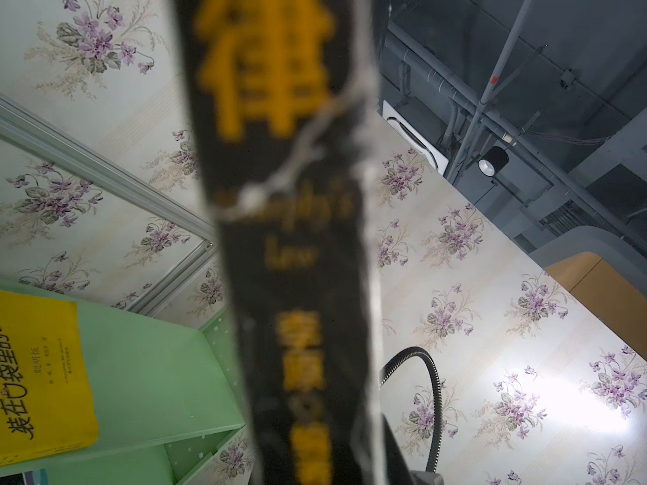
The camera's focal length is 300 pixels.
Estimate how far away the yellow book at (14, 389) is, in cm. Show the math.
Physical span ≈ 14.0 cm
Edge pixels: (14, 293), (14, 462)
Span in the image = 462 - 293 = 169 px
Distance = focal length × physical span / span in the image = 300 × 14.0 / 169 = 24.9 cm
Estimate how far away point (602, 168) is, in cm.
195.4
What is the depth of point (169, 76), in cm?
47.0
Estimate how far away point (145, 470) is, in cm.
47.1
